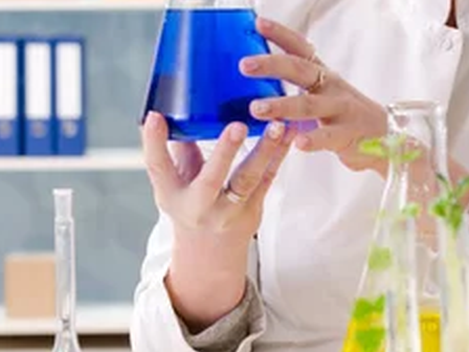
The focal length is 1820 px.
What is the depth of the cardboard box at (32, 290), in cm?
471.9
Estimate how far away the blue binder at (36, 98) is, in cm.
466.8
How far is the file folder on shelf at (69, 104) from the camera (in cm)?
467.2
